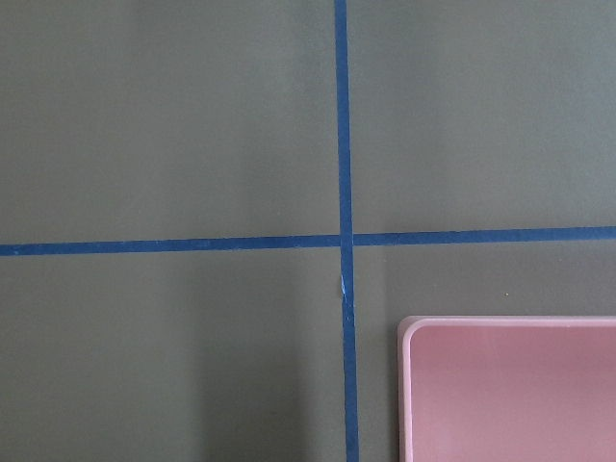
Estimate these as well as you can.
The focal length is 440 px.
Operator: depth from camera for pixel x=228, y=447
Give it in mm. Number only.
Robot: 364
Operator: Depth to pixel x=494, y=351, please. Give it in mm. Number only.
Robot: 350
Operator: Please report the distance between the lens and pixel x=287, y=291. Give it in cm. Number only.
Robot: 37.1
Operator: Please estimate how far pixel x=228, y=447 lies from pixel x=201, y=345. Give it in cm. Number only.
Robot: 8.5
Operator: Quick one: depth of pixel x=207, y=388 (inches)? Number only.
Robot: 14.5
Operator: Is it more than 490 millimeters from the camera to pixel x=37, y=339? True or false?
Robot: false
